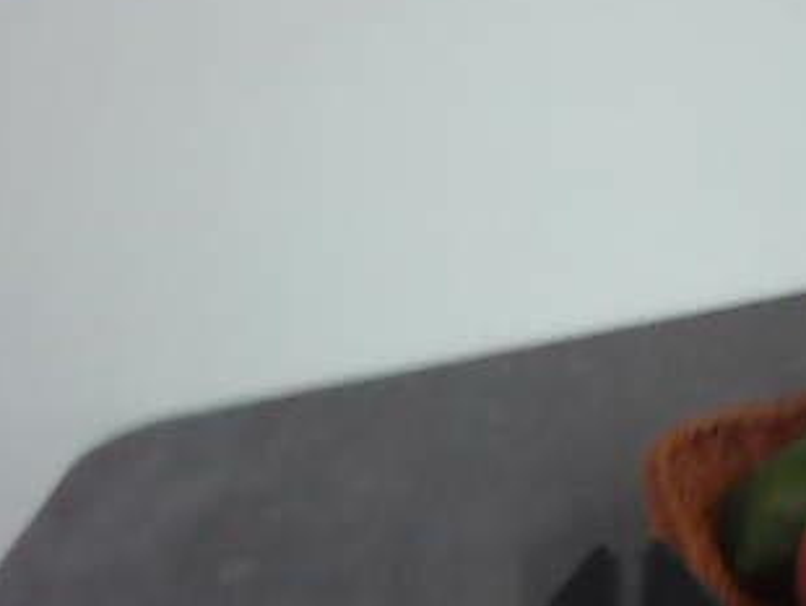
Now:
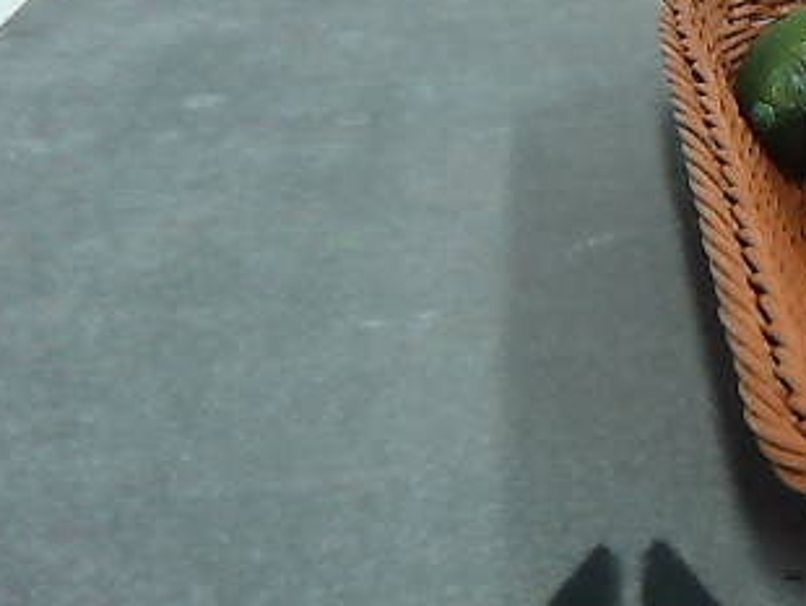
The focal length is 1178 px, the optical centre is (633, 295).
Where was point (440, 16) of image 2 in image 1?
[446, 447]
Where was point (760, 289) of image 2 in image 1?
out of view
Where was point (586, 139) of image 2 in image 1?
hidden
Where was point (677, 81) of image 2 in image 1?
hidden
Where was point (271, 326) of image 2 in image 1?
out of view
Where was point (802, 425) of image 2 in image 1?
out of view
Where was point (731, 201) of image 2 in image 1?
out of view
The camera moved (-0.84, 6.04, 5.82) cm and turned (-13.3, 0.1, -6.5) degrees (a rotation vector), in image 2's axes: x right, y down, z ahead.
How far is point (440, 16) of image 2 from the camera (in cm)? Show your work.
In image 1: (446, 447)
Lens distortion: small
Without the rotation = (446, 447) rotated by (13.3, -0.1, 6.5) degrees = (444, 151)
Disparity in y = 151 − 16 = 135 px
Pixels from centre = 151 − 295 = -144 px
Depth = (focal length × move down − pixels from centre × move ahead) / disparity = (1178 × 6.04 − (-144) × 5.82) / 135 = (7115.12 − (-838.08)) / 135 = 7953.2 / 135 = 58.9 cm
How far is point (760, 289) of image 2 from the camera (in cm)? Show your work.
In image 1: out of view, so can't triangulate
Estimated depth ≈ 27.0 cm
